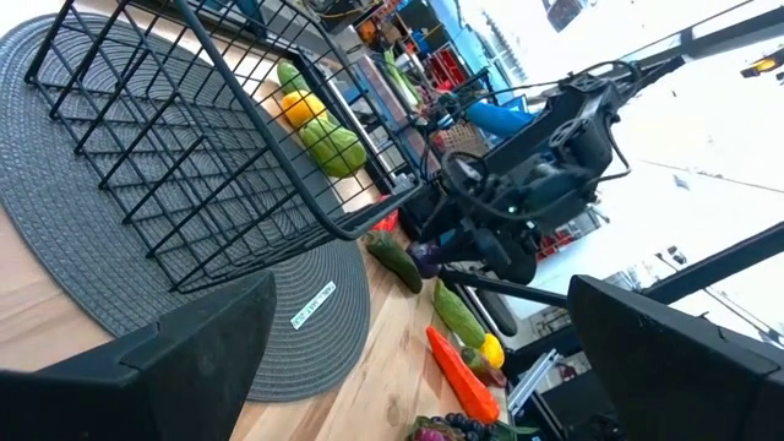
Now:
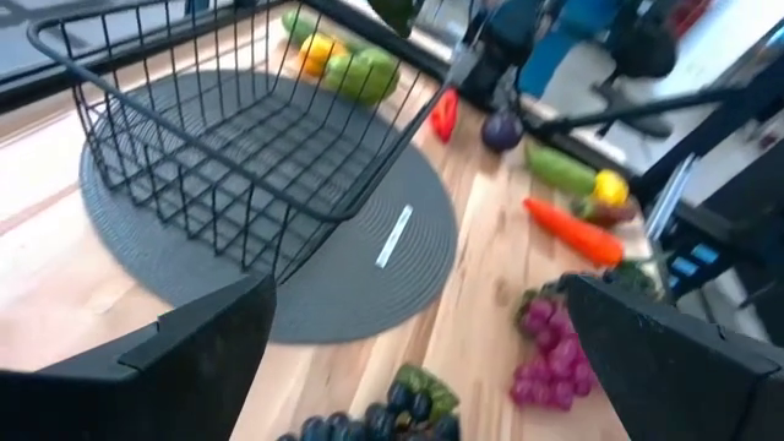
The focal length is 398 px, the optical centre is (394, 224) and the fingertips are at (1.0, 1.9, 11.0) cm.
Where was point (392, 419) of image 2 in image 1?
out of view
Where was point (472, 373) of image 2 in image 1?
out of view
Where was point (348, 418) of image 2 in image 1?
out of view
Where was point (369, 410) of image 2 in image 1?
out of view
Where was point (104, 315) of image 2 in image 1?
out of view
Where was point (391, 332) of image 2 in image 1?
[282, 407]
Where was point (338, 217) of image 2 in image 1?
[343, 228]
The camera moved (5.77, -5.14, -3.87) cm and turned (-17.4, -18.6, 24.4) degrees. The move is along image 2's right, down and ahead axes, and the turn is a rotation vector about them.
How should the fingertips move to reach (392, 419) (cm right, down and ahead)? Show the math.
Match in image 1: out of view, so can't triangulate
Depth by eye ≈ 25.9 cm
Right of the camera = (x - centre x) * depth / focal length = (392 - 394) * 25.9 / 398 = -0.1 cm
Down from the camera = (y - centre y) * depth / focal length = (419 - 224) * 25.9 / 398 = 12.7 cm
Offset = (right, down, depth) - fingertips = (-0.1, 12.7, 25.9) - (1.0, 1.9, 11.0) = (-1.1, 10.8, 14.9) cm
Would the fingertips close on that exact spot? no
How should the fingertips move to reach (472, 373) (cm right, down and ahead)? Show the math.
Match in image 1: out of view, so can't triangulate
Depth by eye ≈ 34.2 cm
Right of the camera = (x - centre x) * depth / focal length = (472 - 394) * 34.2 / 398 = 6.7 cm
Down from the camera = (y - centre y) * depth / focal length = (373 - 224) * 34.2 / 398 = 12.8 cm
Offset = (right, down, depth) - fingertips = (6.7, 12.8, 34.2) - (1.0, 1.9, 11.0) = (5.7, 10.9, 23.2) cm
Would the fingertips close on that exact spot? no
